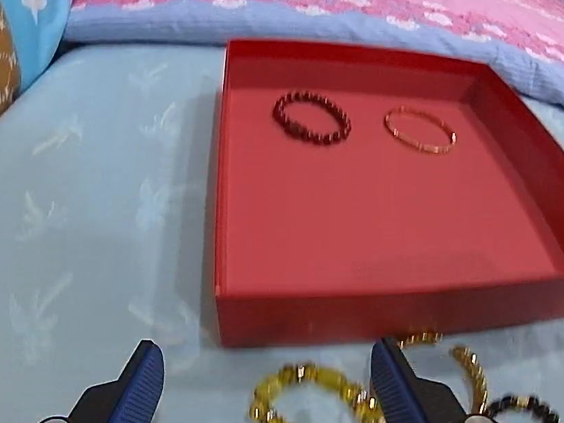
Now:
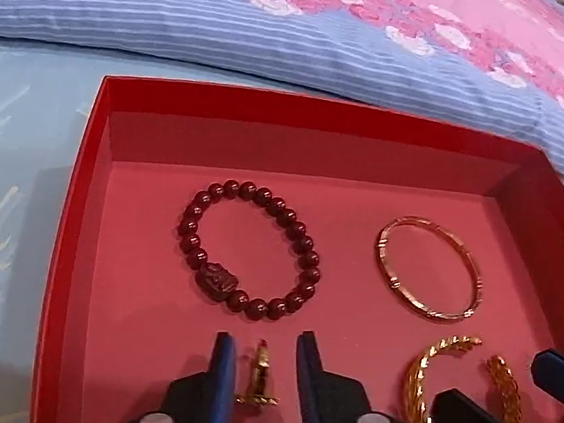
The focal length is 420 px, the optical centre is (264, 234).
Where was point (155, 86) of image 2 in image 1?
[254, 43]
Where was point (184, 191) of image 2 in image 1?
[272, 97]
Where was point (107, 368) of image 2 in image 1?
[240, 162]
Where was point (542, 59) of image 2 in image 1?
[520, 28]
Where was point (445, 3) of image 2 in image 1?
[437, 0]
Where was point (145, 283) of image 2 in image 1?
[257, 132]
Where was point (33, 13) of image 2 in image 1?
[162, 23]
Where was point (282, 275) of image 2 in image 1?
[330, 129]
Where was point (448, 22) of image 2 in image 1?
[436, 11]
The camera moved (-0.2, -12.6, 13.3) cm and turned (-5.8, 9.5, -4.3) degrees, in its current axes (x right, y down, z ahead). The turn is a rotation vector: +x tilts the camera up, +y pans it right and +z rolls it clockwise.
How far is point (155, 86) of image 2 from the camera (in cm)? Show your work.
In image 1: (254, 43)
Lens distortion: too large to triangulate
Depth by eye ≈ 15.8 cm
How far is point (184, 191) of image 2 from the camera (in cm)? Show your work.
In image 1: (272, 97)
Lens distortion: small
With the camera's turn undone = (272, 97) rotated by (5.8, -9.5, 4.3) degrees = (213, 45)
Disparity in y = 45 - 191 = -146 px
Pixels from centre = 45 - 234 = -189 px
Depth = (focal length * move down - pixels from centre * move ahead) / disparity = (420 * (-12.6) - (-189) * 13.3) / (-146) = (-5292 - (-2513.7)) / (-146) = -2778.3 / (-146) = 19.0 cm
